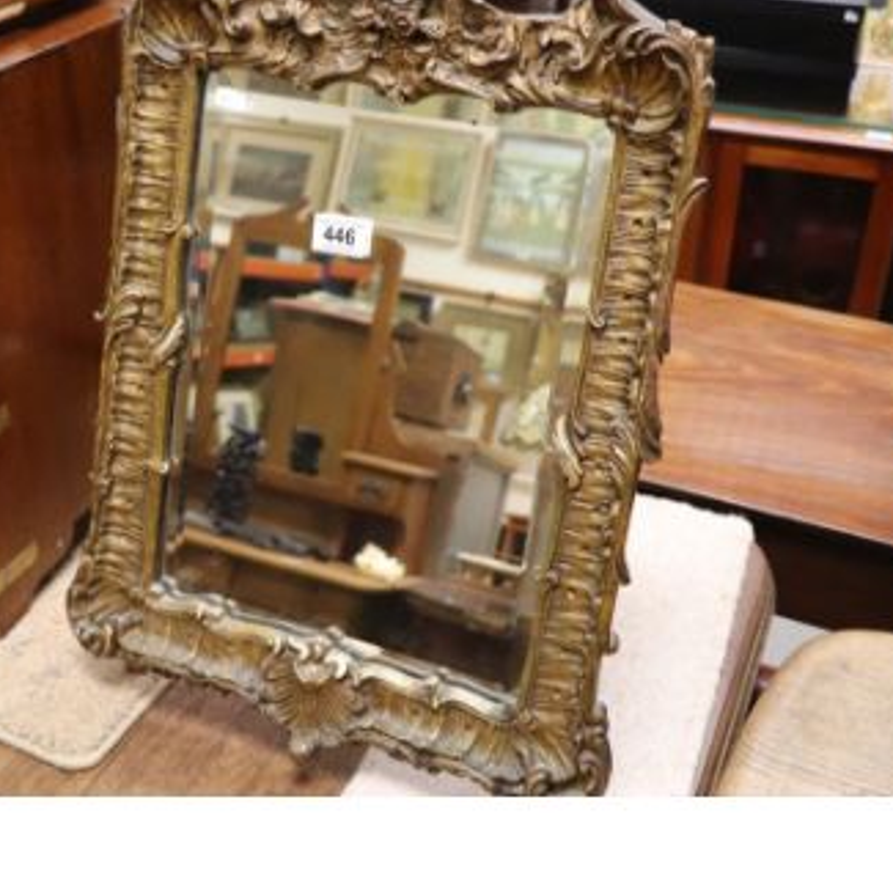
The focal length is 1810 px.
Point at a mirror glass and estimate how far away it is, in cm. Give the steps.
Location: (383, 358)
Edge pixels: (361, 638), (399, 105)
Span in pixels = √((399 − 361)² + (638 − 105)²) = 534 px
True span ≈ 40.4 cm
Depth = focal length × true span ÷ span in pixels = 1810 × 40.4 ÷ 534 = 136.9 cm
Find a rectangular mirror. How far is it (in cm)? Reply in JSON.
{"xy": [386, 347], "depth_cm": 138.8}
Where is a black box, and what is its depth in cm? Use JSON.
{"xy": [767, 20], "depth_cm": 238.7}
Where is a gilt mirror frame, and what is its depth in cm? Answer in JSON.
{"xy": [589, 430], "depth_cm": 123.3}
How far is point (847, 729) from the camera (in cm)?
132.2
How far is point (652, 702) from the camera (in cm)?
141.5
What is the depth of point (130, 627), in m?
1.388
